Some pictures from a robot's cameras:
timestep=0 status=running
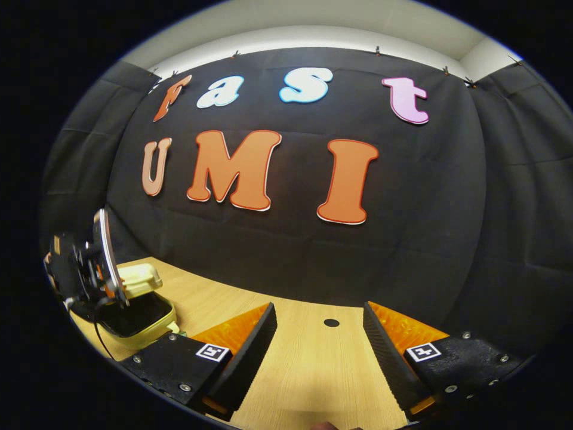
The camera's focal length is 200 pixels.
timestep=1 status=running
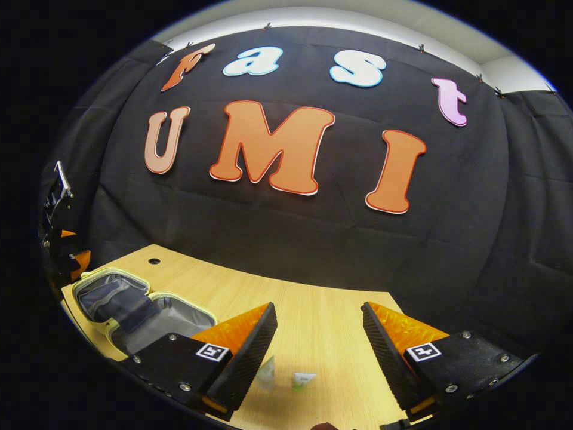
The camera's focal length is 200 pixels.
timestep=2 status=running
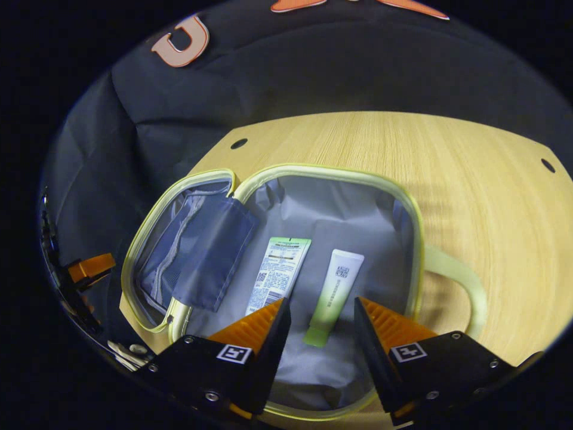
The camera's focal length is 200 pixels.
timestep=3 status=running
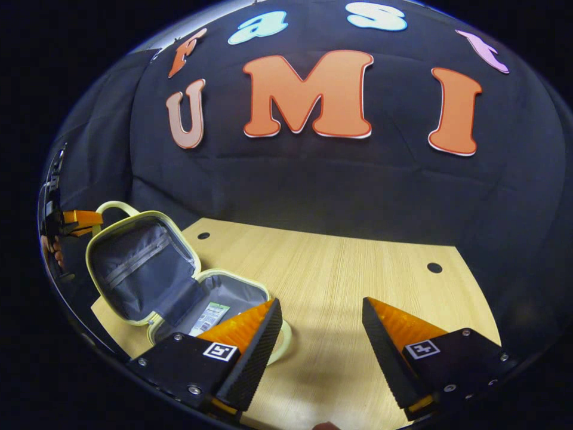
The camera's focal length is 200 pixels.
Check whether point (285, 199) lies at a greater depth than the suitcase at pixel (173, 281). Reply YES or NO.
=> YES.
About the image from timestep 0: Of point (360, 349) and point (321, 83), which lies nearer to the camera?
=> Point (360, 349).
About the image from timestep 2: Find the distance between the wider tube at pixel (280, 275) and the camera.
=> 0.206 m.
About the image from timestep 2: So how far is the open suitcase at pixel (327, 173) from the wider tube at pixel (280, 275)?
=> 0.139 m.
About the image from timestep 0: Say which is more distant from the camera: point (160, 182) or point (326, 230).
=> Point (160, 182).
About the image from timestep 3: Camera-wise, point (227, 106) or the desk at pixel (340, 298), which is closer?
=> The desk at pixel (340, 298).
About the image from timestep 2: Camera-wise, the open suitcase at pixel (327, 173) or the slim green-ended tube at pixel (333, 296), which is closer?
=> The slim green-ended tube.
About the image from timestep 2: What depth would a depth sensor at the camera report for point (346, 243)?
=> 0.208 m.
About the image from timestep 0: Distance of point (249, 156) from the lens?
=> 0.626 m.
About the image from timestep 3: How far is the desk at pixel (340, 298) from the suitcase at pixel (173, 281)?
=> 0.440 m.
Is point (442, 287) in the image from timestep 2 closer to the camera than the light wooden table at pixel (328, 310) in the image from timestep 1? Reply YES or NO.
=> YES.
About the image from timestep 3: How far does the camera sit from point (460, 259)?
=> 0.421 m.
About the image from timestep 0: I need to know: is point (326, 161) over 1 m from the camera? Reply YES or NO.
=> NO.
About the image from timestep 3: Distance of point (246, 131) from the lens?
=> 0.532 m.
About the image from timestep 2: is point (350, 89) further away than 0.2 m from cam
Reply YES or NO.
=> YES.
